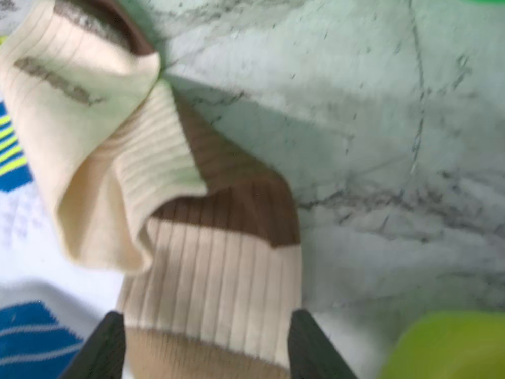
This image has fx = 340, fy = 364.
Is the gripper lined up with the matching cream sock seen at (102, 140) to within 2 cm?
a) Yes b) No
b)
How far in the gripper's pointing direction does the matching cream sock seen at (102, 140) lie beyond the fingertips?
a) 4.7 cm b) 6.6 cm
b)
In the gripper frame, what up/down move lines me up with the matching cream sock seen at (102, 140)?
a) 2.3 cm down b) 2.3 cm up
b)
